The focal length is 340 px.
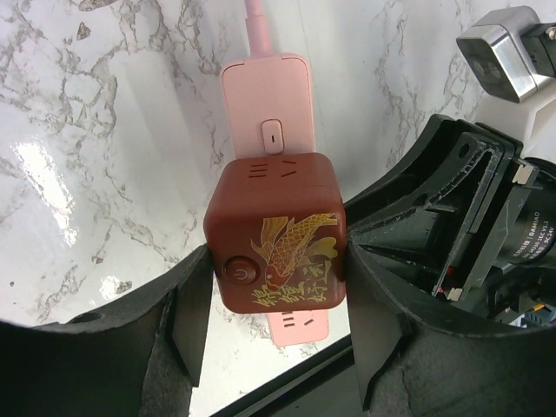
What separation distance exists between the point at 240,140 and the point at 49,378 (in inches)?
5.59

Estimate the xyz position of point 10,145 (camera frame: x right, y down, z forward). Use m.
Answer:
(-0.142, -0.034, 0.176)

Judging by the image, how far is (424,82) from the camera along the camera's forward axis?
0.925 feet

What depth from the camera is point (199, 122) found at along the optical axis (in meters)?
0.213

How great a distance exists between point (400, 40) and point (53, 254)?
11.08 inches

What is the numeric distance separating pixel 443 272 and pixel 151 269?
18.1 cm

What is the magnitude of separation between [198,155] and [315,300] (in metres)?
0.124

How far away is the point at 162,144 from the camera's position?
0.681 ft

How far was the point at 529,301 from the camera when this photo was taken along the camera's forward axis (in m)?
0.420

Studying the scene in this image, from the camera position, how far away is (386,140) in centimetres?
28.1

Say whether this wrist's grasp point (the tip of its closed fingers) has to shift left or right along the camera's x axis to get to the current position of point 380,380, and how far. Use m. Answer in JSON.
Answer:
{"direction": "right", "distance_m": 0.028}

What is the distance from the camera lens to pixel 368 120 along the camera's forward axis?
0.880 feet

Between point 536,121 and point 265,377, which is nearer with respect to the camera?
point 536,121

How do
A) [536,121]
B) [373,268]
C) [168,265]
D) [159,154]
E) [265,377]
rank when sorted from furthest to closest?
[265,377], [168,265], [159,154], [536,121], [373,268]

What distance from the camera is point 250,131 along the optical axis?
17.4 cm

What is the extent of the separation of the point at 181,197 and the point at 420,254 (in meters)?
0.153

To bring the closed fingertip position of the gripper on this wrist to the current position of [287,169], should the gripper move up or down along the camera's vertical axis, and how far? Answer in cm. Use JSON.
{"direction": "up", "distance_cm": 3.7}

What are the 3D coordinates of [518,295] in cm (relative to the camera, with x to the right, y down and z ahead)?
(28.7, 10.5, 41.1)

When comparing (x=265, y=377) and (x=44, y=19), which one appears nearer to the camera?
(x=44, y=19)

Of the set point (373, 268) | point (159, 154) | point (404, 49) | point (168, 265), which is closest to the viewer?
point (373, 268)

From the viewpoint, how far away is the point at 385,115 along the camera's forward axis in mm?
274

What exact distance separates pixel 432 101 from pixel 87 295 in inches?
11.86

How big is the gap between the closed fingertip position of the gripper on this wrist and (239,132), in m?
0.067

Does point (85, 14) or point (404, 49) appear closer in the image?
point (85, 14)

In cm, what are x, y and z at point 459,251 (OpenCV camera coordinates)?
(10.0, 2.4, 19.3)

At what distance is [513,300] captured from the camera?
16.19 inches

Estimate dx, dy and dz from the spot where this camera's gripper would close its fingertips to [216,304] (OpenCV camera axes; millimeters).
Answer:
(-48, 52, 104)
